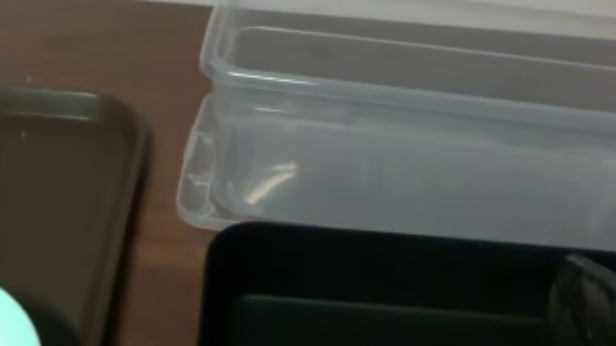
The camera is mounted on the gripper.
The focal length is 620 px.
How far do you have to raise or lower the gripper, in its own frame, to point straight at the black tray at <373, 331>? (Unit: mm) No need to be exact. 155 millimetres down
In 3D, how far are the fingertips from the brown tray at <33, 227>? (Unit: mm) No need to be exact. 264 millimetres
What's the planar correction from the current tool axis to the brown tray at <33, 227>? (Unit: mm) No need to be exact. 110 millimetres left, 134 millimetres down
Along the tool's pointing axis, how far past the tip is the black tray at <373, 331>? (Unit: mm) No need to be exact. 146 millimetres
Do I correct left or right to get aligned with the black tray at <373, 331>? Right
